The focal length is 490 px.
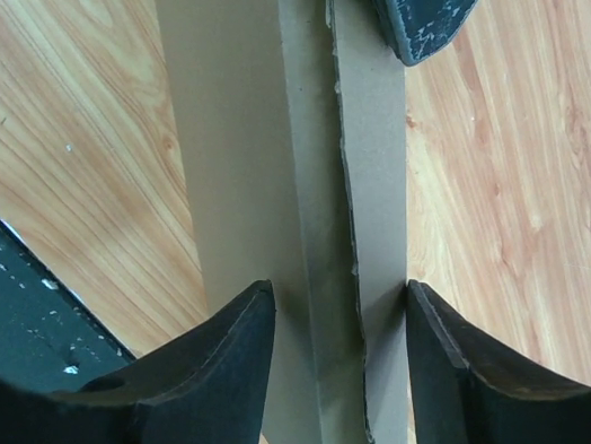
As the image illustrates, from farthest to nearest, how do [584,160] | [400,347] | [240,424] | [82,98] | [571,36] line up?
[584,160], [571,36], [82,98], [400,347], [240,424]

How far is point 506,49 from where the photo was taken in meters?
0.327

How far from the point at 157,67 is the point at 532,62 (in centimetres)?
26.9

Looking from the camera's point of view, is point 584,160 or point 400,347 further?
point 584,160

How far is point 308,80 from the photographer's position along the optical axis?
0.360 feet

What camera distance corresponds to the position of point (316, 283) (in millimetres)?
126

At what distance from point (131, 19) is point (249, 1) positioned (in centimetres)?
11.6

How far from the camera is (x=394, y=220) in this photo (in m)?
0.127

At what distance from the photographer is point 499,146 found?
347 mm

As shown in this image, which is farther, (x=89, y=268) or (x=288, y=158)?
(x=89, y=268)

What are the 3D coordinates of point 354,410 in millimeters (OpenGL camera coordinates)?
(17, -55, -138)

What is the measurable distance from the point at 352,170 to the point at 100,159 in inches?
5.66

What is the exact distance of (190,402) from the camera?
7.1cm

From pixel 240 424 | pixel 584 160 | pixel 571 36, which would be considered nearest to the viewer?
pixel 240 424

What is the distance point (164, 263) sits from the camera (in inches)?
9.64

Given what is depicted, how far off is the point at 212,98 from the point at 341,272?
0.076 m

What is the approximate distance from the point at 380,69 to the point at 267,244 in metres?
0.061

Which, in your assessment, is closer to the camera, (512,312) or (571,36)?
(571,36)

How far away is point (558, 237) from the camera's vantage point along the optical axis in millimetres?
416

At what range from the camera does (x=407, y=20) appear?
0.098 metres

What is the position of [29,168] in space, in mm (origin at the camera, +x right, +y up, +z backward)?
(-108, 22, -208)

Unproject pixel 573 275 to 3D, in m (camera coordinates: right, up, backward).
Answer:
(0.270, -0.051, -0.445)

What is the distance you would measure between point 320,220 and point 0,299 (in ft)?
0.532
